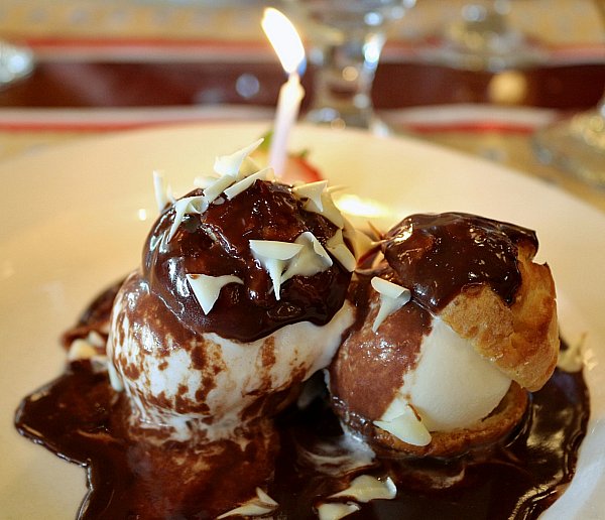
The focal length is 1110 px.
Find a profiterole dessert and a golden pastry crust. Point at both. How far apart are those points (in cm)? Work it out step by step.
Profiterole dessert: pixel (231, 302), depth ≈ 25.9 cm
Golden pastry crust: pixel (450, 437), depth ≈ 27.1 cm
Gap across the image ≈ 6.3 cm
Depth gap = 27.1 - 25.9 = 1.2 cm
Distance = sqrt(gap across the image^2 + depth gap^2) = sqrt(6.3^2 + 1.2^2) = 6.4 cm
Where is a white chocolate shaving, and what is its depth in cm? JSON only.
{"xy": [369, 489], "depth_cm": 26.3}
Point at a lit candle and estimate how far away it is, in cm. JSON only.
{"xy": [292, 84], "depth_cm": 34.9}
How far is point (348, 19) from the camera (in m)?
0.426
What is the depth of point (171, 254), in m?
0.262
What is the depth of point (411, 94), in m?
0.478
